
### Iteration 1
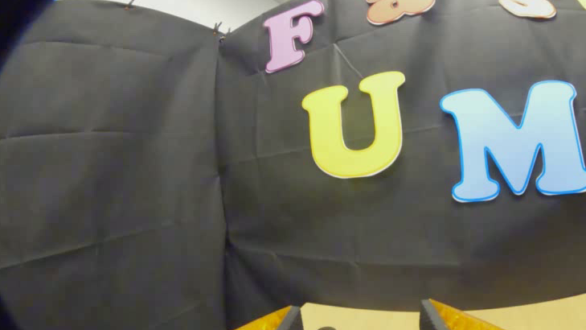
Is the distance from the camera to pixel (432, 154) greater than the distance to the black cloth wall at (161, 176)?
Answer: no
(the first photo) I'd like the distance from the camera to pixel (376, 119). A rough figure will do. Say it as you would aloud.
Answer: seventy-three centimetres
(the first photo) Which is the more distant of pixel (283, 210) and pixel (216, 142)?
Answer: pixel (216, 142)

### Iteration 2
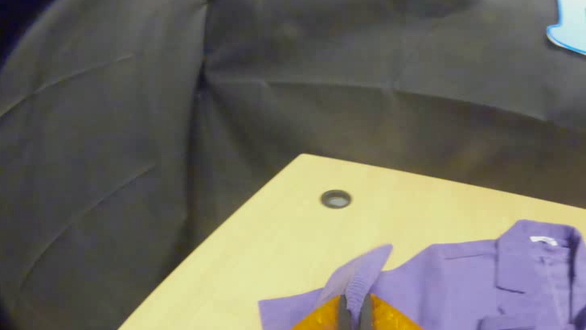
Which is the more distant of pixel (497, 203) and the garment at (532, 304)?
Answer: pixel (497, 203)

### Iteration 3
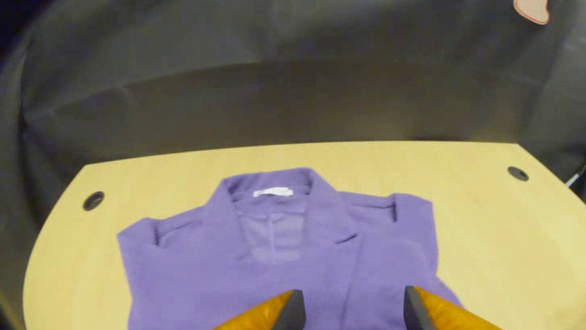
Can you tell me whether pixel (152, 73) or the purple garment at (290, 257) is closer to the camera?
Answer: the purple garment at (290, 257)

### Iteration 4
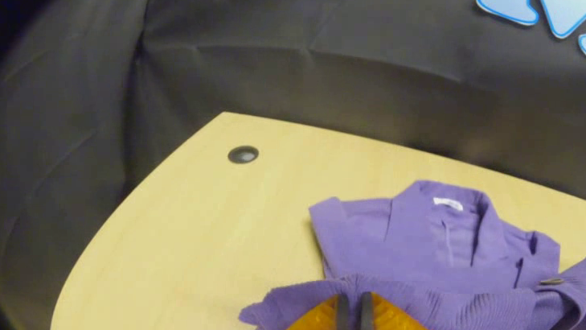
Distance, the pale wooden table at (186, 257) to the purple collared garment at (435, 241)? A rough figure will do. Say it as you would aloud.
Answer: thirty-three centimetres
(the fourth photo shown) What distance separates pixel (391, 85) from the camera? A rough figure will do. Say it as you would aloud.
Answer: forty-six centimetres
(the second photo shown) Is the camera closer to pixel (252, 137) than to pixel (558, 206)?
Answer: no
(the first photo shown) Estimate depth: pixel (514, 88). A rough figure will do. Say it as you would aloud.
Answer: forty-eight centimetres
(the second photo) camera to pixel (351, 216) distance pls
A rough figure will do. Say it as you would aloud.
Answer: forty-one centimetres
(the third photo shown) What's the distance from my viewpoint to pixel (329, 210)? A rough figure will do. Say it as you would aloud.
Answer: thirty-two centimetres
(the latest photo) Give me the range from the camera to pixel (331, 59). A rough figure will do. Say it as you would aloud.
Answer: forty-nine centimetres
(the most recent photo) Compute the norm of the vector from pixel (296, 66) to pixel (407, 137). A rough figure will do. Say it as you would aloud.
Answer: thirty centimetres
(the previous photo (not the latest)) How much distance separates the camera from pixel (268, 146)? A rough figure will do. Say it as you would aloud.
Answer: fifty-three centimetres
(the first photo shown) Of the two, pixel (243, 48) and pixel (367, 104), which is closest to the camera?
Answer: pixel (367, 104)
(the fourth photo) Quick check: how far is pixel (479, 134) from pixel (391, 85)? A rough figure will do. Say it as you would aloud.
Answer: twenty-two centimetres
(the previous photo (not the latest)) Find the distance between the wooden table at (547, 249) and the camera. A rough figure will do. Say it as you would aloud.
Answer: twenty-one centimetres
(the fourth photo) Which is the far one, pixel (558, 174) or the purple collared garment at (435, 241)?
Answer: pixel (558, 174)
